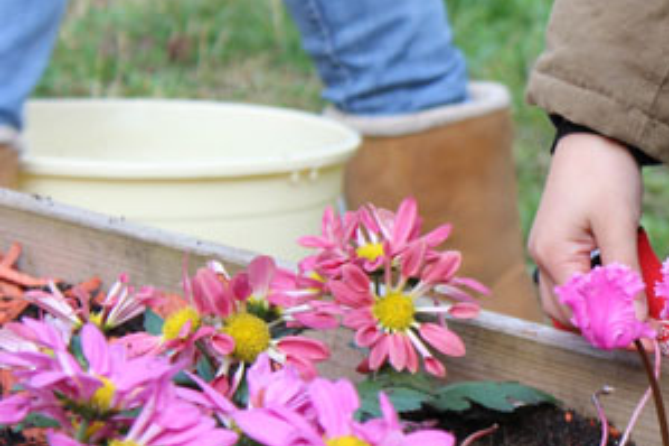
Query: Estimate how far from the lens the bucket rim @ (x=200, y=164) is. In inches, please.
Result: Around 81.2 inches.
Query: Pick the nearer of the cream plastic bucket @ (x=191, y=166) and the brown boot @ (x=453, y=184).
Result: The closer one is the cream plastic bucket.
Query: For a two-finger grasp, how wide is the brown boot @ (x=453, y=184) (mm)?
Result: I'd say 152 millimeters.
